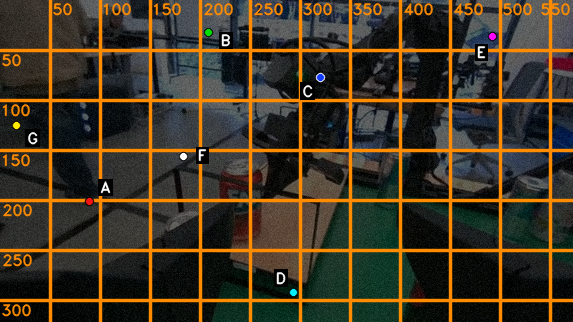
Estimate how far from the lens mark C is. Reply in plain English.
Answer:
The camera is 0.44 metres from mark C.
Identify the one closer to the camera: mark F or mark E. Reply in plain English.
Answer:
Mark F is nearer.
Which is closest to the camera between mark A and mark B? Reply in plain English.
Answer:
That's mark A.
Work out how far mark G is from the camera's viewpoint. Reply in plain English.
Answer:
It's roughly 2.86 metres from the lens.
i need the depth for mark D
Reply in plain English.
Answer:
I'd say 0.44 metres.
